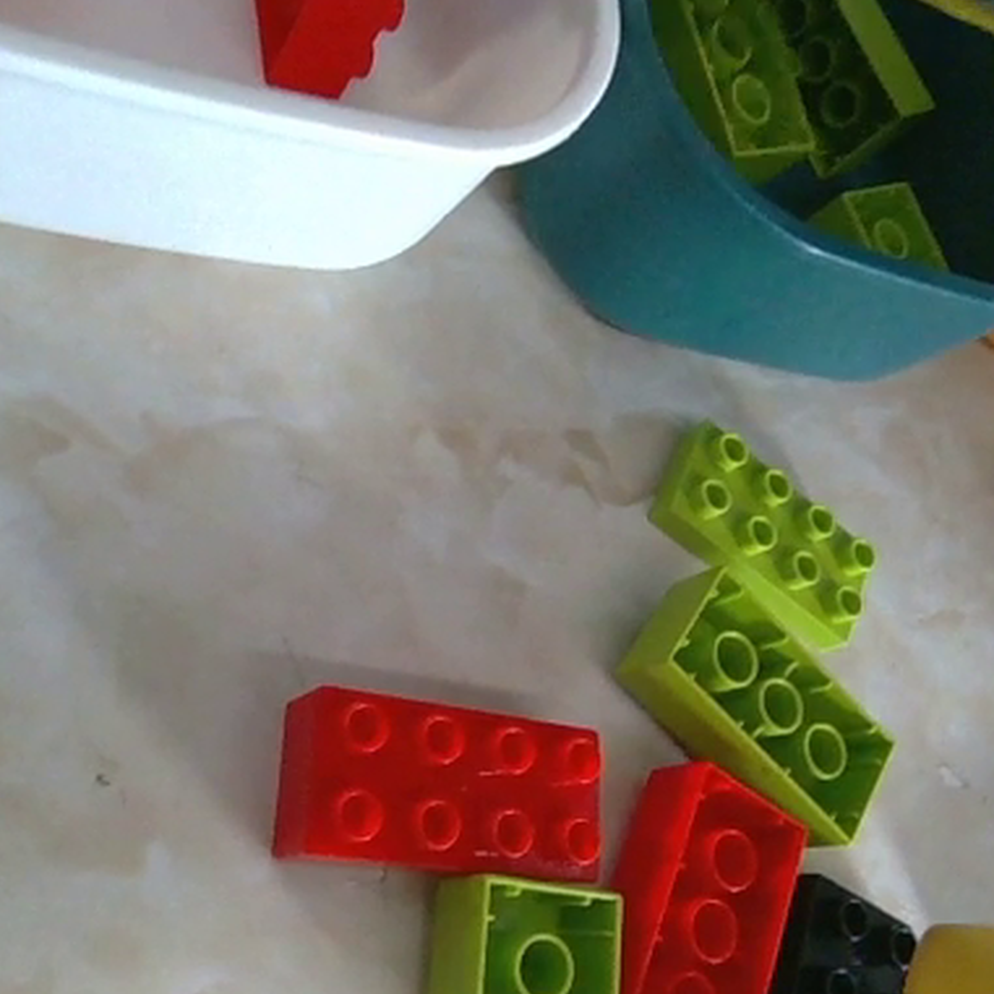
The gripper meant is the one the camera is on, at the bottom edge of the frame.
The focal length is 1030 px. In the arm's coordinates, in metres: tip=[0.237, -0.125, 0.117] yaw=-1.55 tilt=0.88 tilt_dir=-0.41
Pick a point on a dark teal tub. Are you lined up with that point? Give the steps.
Dark teal tub: pixel (695, 256)
Spot straight below the gripper: (128, 953)
Error right in the picture ~ 0.103 m
Error up in the picture ~ 0.150 m
Picture right, in the arm's axes = (cos(yaw), sin(yaw)) = (cos(-1.55), sin(-1.55)) = (0.021, -1.000)
Picture up, in the arm's axes = (-sin(yaw), cos(yaw)) = (1.000, 0.021)
Move = error right * picture right + error up * picture up = 0.103 * (0.021, -1.000) + 0.150 * (1.000, 0.021) = (0.152, -0.100) m
New position = tip + move = (0.237, -0.125) + (0.152, -0.100) = (0.389, -0.225) m
Distance to move = sqrt(0.152**2 + (-0.100)**2) = 0.182 m
Lined up (within 0.02 m)? 0.182 >= 0.02, so no
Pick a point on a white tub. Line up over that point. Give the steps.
White tub: pixel (92, 100)
Spot straight below the gripper: (128, 953)
Error right in the picture ~ -0.030 m
Error up in the picture ~ 0.128 m
Picture right, in the arm's axes = (cos(yaw), sin(yaw)) = (cos(-1.55), sin(-1.55)) = (0.021, -1.000)
Picture up, in the arm's axes = (-sin(yaw), cos(yaw)) = (1.000, 0.021)
Move = error right * picture right + error up * picture up = -0.030 * (0.021, -1.000) + 0.128 * (1.000, 0.021) = (0.127, 0.033) m
New position = tip + move = (0.237, -0.125) + (0.127, 0.033) = (0.364, -0.092) m
Distance to move = sqrt(0.127**2 + 0.033**2) = 0.131 m
Lined up before moving (within 0.02 m)? 0.131 >= 0.02, so no
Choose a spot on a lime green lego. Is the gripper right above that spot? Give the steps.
Lime green lego: pixel (525, 953)
Spot straight below the gripper: (128, 953)
Error right in the picture ~ 0.072 m
Error up in the picture ~ 0.001 m
Picture right, in the arm's axes = (cos(yaw), sin(yaw)) = (cos(-1.55), sin(-1.55)) = (0.021, -1.000)
Picture up, in the arm's axes = (-sin(yaw), cos(yaw)) = (1.000, 0.021)
Move = error right * picture right + error up * picture up = 0.072 * (0.021, -1.000) + 0.001 * (1.000, 0.021) = (0.003, -0.072) m
New position = tip + move = (0.237, -0.125) + (0.003, -0.072) = (0.240, -0.197) m
Distance to move = sqrt(0.003**2 + (-0.072)**2) = 0.072 m
Lined up (within 0.02 m)? 0.072 >= 0.02, so no
